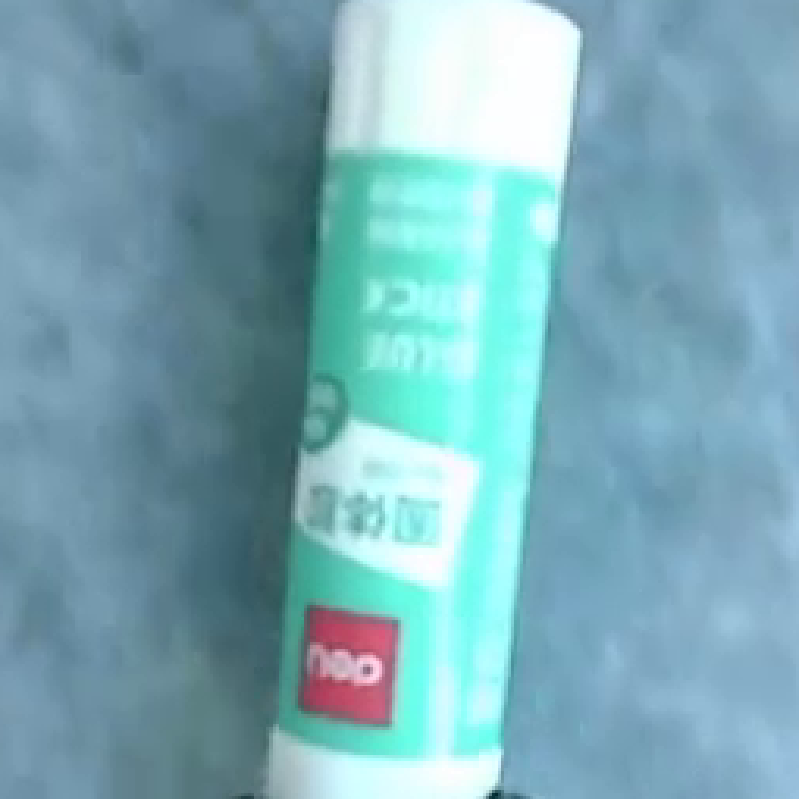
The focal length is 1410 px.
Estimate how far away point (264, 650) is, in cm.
13.6
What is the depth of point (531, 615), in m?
0.135
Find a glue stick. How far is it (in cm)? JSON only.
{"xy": [455, 79], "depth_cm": 10.3}
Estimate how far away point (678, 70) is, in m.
0.122
